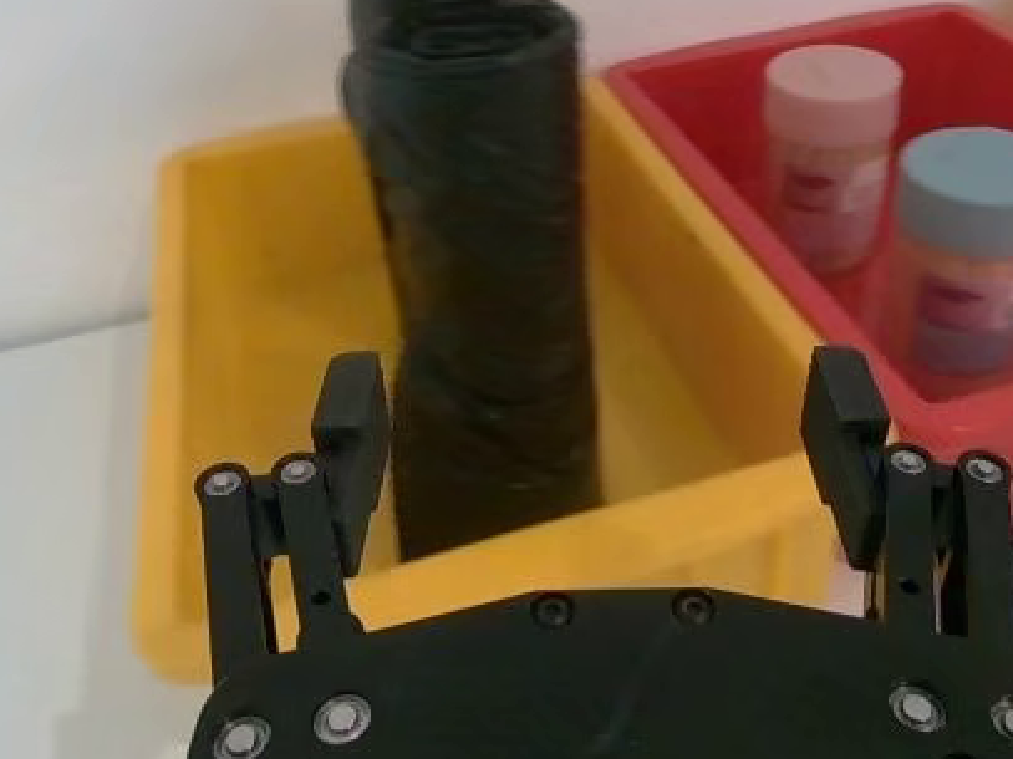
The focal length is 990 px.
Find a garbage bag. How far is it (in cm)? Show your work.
Pixel: (484, 272)
Endpoints: (395, 278), (584, 270)
Span in the image = sqrt((584 - 395)**2 + (278 - 270)**2) = 189 px
Real span ~ 4.7 cm
Distance = focal length * real span / span in the image = 990 * 4.7 / 189 = 24.6 cm
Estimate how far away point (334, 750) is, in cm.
10.1
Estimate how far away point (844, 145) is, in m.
0.365
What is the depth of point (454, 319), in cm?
24.2
